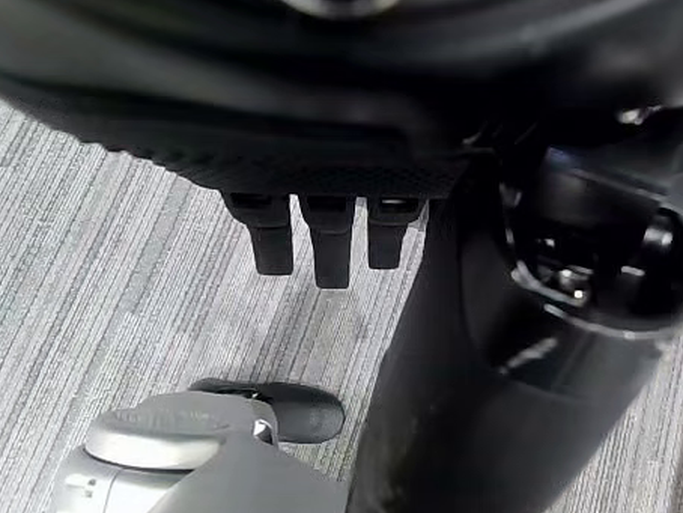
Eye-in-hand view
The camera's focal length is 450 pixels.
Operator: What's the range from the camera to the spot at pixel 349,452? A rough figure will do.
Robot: 594 millimeters
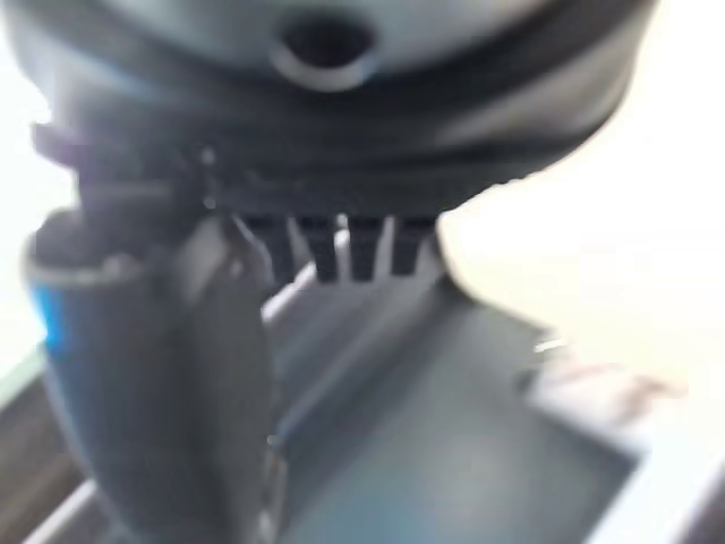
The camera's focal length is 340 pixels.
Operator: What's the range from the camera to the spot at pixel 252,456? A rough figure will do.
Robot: 74 millimeters
